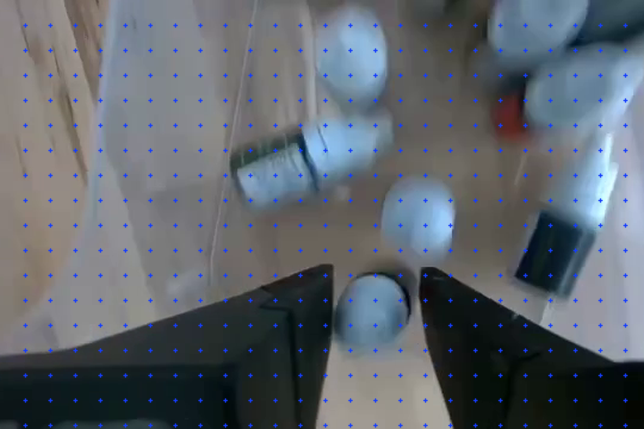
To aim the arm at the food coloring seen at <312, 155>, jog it 2.0cm left and 3.3cm up.
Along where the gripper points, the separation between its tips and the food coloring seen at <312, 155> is 1.3cm.
